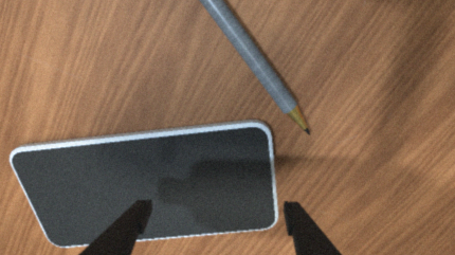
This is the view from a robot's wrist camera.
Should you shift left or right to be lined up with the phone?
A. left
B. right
A. left
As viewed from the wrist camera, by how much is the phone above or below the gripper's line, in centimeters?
up: 0.7 centimeters
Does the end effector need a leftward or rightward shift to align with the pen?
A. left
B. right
B. right
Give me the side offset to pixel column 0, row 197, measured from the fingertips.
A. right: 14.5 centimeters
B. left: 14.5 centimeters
B. left: 14.5 centimeters
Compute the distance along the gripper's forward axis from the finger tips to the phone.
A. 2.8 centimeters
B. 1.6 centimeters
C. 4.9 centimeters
A. 2.8 centimeters
